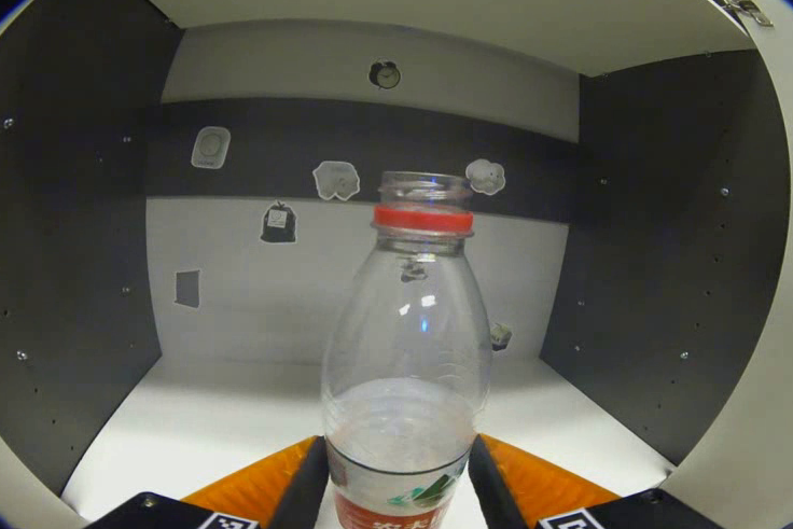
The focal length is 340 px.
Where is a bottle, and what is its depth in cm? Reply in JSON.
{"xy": [406, 359], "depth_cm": 9.6}
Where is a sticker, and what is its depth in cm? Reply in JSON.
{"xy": [483, 170], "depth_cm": 34.1}
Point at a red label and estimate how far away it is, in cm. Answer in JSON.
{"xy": [377, 528], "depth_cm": 11.9}
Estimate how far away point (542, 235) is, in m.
0.383
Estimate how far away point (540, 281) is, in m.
0.403
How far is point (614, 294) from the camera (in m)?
0.314
